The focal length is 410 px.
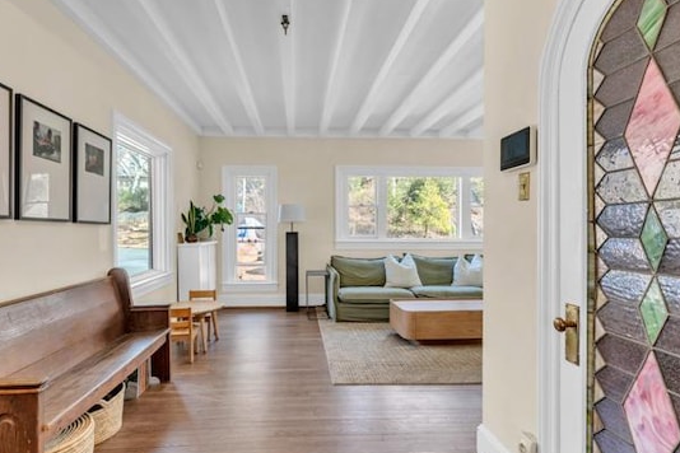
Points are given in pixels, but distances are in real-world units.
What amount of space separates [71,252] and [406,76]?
3.25 m

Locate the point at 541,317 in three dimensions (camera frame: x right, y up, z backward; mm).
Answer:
(769, -350, -1600)

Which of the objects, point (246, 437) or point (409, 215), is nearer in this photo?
point (246, 437)

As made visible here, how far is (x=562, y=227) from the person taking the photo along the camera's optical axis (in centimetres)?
151

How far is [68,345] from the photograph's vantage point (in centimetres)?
236

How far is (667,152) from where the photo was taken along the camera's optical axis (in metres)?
1.11

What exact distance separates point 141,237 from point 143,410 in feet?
7.15

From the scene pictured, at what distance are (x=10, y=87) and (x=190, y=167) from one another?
360 cm

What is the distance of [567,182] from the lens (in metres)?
1.49

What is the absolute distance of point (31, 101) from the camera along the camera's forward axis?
2.18 m

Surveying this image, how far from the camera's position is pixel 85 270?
281 cm

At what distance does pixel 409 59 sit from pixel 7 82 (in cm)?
288

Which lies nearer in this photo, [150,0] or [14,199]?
[14,199]

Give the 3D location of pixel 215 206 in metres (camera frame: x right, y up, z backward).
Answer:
(-1.91, 0.30, -6.13)

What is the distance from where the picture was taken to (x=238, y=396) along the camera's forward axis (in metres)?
2.89

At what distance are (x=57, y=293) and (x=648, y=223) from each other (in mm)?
2852

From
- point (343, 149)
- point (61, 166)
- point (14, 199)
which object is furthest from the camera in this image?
point (343, 149)

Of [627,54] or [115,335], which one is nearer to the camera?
[627,54]

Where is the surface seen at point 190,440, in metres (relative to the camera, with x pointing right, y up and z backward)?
(-0.87, -1.24, -2.29)

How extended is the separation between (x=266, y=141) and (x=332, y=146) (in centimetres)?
103

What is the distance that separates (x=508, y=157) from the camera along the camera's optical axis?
72.5 inches

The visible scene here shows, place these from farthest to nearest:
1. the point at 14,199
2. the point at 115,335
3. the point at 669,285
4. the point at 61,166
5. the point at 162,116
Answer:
the point at 162,116
the point at 115,335
the point at 61,166
the point at 14,199
the point at 669,285

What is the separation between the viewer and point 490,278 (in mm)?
2099
